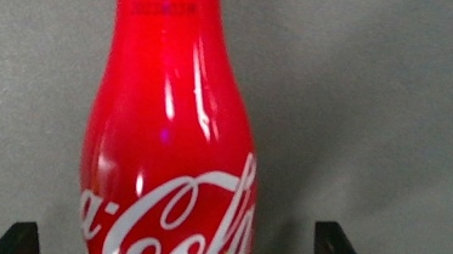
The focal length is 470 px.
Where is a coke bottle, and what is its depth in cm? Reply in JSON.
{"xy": [168, 191], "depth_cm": 11.0}
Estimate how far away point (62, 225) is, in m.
0.174
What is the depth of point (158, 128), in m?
0.111
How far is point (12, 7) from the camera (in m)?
0.157
